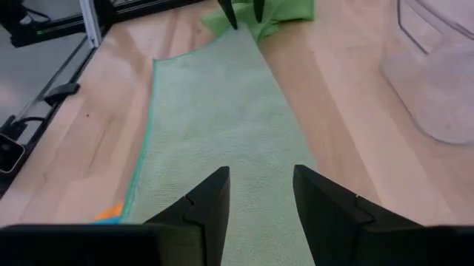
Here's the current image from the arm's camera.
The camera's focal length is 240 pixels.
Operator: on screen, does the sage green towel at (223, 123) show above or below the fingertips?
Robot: Above
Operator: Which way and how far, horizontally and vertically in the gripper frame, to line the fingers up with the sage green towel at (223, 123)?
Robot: Left by 29 mm / down by 35 mm
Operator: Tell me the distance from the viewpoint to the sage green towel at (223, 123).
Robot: 296 mm
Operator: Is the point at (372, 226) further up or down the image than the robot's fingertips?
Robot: Down
